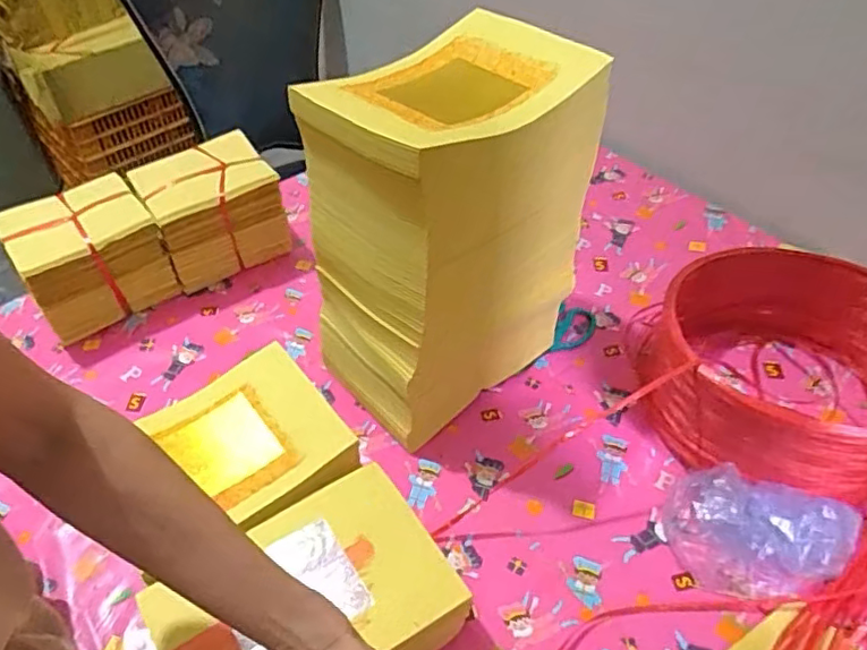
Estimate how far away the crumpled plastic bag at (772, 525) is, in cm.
59.2
